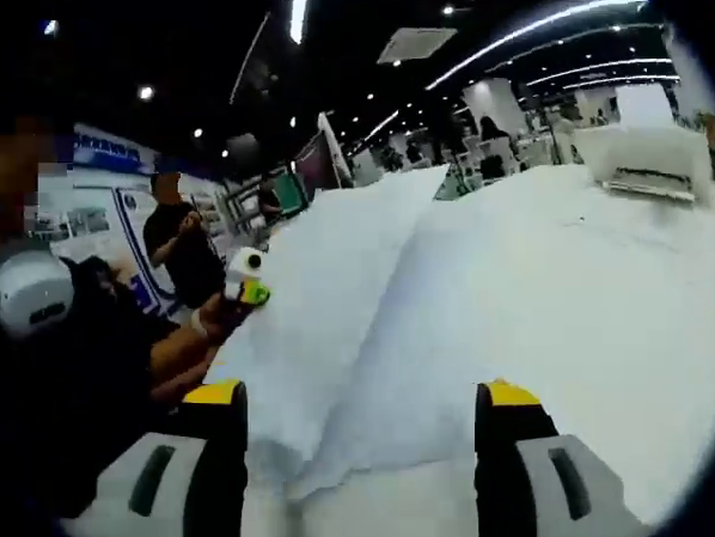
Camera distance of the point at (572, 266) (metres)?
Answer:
The camera is 0.225 metres from the point at (572, 266).
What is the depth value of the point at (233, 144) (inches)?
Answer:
The point at (233, 144) sits about 58.3 inches away.
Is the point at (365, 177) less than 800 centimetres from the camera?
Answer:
Yep
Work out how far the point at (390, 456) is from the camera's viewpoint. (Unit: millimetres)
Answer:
It's about 143 millimetres away.
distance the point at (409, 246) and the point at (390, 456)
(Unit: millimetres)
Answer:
I get 442 millimetres.
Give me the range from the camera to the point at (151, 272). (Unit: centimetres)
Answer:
Approximately 159.3 centimetres.
